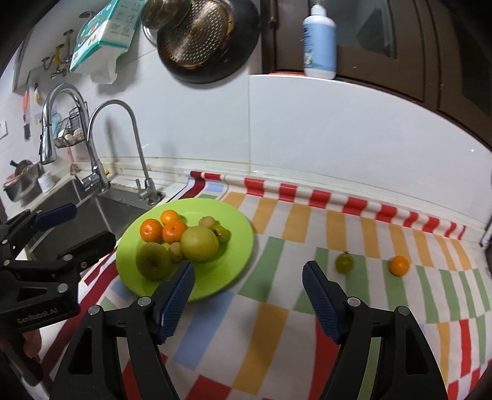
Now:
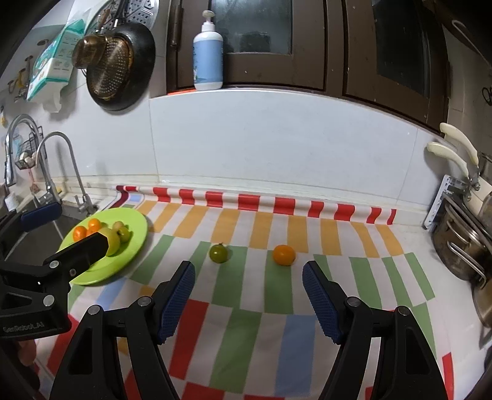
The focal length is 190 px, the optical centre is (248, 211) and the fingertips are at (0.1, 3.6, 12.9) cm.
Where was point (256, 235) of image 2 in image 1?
[367, 243]
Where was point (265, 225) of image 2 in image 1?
[372, 232]
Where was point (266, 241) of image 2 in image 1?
[378, 250]
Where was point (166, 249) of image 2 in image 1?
[278, 254]
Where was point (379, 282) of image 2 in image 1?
[458, 294]
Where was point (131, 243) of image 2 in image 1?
[231, 245]
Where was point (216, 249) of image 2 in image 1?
[343, 258]
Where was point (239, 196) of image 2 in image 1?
[348, 199]
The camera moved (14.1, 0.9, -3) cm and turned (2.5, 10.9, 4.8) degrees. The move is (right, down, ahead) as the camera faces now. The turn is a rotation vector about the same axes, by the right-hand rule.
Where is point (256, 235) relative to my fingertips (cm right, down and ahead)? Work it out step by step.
In image 1: (367, 243)
Lens distortion: too large to triangulate
Estimated depth ≈ 34.3 cm
Right of the camera = (x - centre x) · depth / focal length = (256 - 248) · 34.3 / 190 = 1.4 cm
Down from the camera = (y - centre y) · depth / focal length = (235 - 211) · 34.3 / 190 = 4.3 cm
Offset = (right, down, depth) - fingertips = (1.4, 4.3, 34.3) - (0.1, 3.6, 12.9) = (1.3, 0.7, 21.4) cm
Would the fingertips close on that exact spot? no
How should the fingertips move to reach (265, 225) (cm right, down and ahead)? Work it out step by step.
In image 1: (372, 232)
Lens distortion: too large to triangulate
Estimated depth ≈ 36.8 cm
Right of the camera = (x - centre x) · depth / focal length = (265 - 248) · 36.8 / 190 = 3.3 cm
Down from the camera = (y - centre y) · depth / focal length = (225 - 211) · 36.8 / 190 = 2.7 cm
Offset = (right, down, depth) - fingertips = (3.3, 2.7, 36.8) - (0.1, 3.6, 12.9) = (3.2, -0.9, 23.9) cm
Would the fingertips close on that exact spot? no
